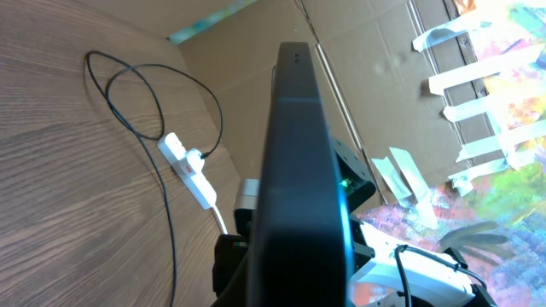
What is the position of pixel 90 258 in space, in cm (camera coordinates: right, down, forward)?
(-24.7, 14.1, 37.0)

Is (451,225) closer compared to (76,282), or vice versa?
(76,282)

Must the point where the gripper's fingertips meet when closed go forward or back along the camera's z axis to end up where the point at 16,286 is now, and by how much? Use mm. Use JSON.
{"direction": "forward", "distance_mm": 190}

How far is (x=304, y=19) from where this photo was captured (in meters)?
0.886

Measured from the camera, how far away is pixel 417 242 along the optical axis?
1.006m

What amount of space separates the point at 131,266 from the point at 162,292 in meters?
0.075

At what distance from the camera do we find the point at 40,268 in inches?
12.25

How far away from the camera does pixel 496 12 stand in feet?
2.741

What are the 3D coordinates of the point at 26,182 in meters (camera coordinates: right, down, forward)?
(-0.300, 0.035, 0.332)

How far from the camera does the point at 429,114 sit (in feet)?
2.973

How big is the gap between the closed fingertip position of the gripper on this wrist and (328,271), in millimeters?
51

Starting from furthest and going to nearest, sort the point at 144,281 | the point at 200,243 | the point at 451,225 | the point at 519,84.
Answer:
the point at 451,225 → the point at 519,84 → the point at 200,243 → the point at 144,281

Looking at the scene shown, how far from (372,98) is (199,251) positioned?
2.306 feet

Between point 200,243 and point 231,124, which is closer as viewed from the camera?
point 200,243

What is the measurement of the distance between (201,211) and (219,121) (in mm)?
416

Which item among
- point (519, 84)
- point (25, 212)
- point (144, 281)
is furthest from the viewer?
point (519, 84)

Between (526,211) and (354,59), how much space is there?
2.554 feet

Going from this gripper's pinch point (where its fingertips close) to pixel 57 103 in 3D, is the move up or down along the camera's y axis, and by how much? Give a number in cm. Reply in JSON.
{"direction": "up", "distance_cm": 11.1}

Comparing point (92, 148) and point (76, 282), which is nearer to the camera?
point (76, 282)

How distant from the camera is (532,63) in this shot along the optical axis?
0.846 meters

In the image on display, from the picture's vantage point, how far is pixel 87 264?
0.362 m

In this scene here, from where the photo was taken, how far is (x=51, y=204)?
0.350 m

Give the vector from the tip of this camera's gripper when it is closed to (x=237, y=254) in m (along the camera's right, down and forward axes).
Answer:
(-0.027, 0.044, 0.118)

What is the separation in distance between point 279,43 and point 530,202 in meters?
0.994

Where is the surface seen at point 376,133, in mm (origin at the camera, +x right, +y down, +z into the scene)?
(348, -70, 938)

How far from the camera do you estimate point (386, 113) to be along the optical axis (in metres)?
0.922

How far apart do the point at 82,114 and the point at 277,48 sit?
2.098 feet
